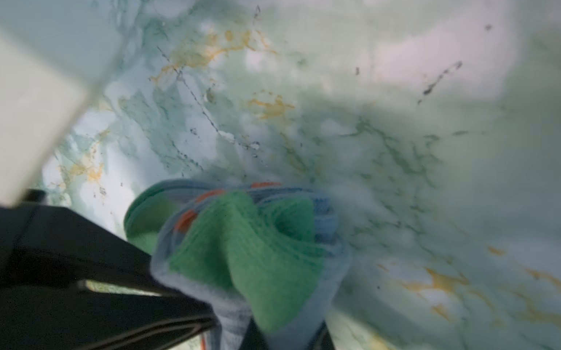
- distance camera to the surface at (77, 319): 7.3 centimeters
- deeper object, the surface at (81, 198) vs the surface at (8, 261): the surface at (81, 198)
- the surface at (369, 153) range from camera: 8.9 centimeters
